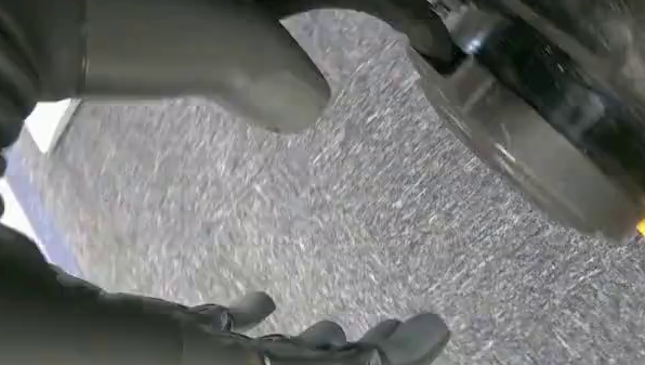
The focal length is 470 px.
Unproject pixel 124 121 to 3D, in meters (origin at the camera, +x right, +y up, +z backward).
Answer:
(-0.496, 0.151, -1.189)

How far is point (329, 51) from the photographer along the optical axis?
2.917ft

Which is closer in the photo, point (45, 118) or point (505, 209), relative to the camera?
point (505, 209)

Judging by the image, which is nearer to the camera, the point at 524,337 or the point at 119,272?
the point at 524,337

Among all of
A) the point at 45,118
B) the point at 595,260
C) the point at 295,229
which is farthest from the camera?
the point at 45,118

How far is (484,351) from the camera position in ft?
2.52

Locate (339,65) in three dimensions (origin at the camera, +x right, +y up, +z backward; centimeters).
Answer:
(3.1, 21.4, -88.0)

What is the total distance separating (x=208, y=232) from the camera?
3.485 ft

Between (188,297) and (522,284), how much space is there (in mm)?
743

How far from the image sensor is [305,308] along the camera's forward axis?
939 millimetres

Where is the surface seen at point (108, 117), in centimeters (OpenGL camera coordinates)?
(-55.0, 16.6, -121.9)

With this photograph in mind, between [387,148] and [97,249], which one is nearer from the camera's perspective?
[387,148]

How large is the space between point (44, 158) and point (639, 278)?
1472mm

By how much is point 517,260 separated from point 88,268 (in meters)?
1.12

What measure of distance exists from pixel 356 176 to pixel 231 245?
13.54 inches

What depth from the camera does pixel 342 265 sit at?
0.89 m

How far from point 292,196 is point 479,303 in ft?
1.33

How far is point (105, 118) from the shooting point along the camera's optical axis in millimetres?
1226

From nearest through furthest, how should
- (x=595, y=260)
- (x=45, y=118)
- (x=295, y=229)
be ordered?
(x=595, y=260), (x=295, y=229), (x=45, y=118)

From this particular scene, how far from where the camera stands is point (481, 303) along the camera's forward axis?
0.77 meters

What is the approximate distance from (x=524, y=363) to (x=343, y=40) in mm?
640

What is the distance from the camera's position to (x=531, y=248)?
0.73 m

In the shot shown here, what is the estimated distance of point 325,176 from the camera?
2.975ft
